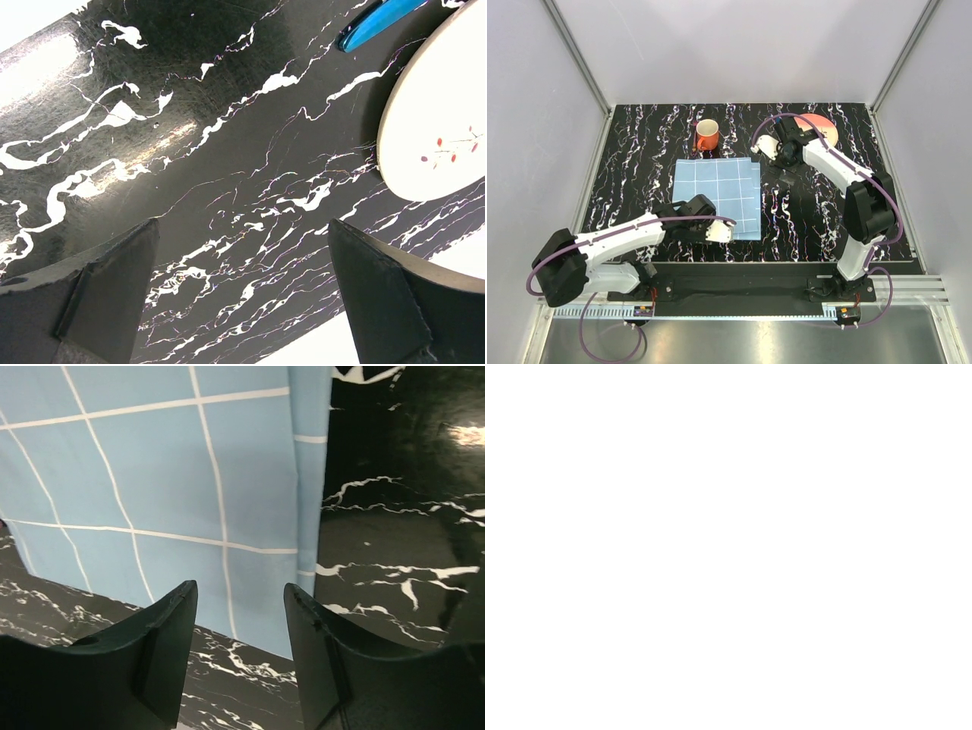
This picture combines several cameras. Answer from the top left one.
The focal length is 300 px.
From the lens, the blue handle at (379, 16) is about twenty centimetres away.
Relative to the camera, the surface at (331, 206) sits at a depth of thirty-one centimetres.
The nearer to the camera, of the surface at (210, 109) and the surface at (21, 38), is the surface at (21, 38).
